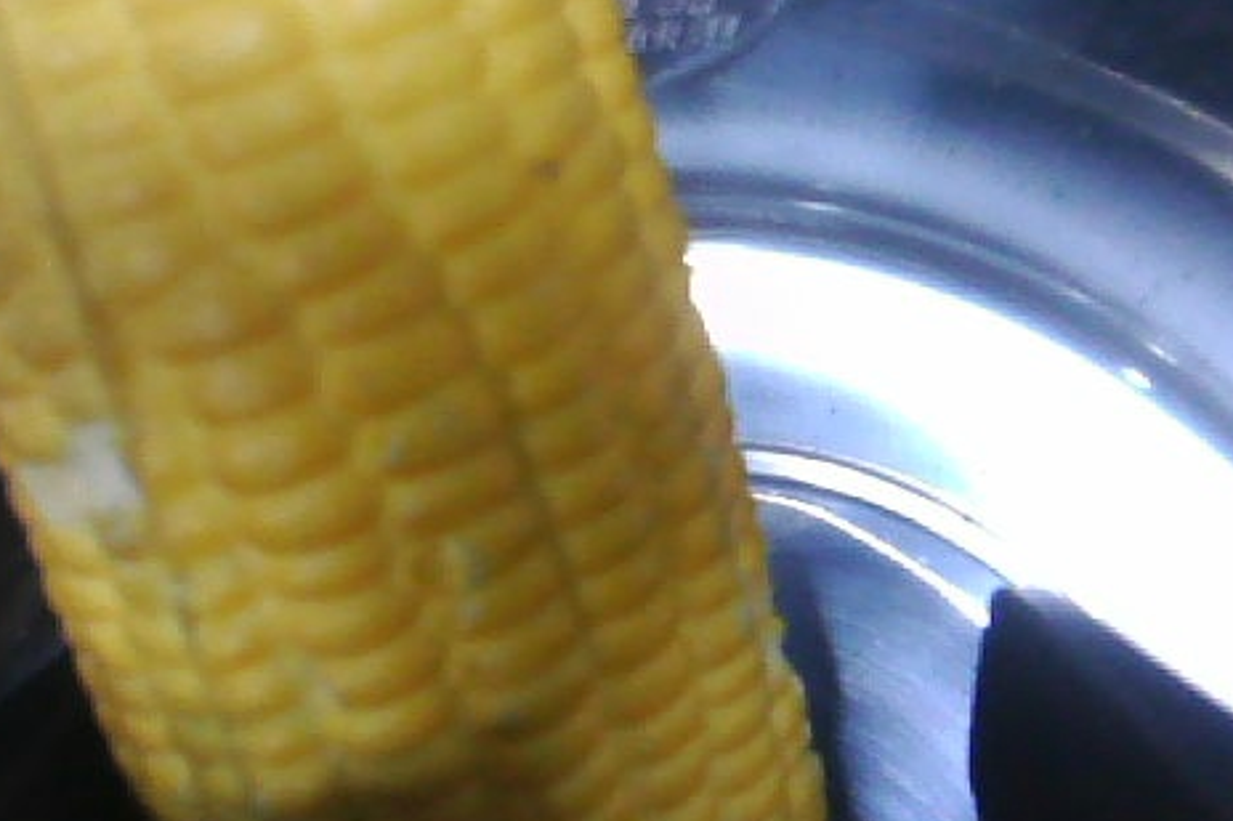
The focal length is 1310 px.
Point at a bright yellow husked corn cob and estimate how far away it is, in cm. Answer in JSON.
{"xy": [264, 115], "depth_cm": 6.7}
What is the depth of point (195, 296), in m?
0.069
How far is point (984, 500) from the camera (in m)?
0.161
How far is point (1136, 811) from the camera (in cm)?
8.9
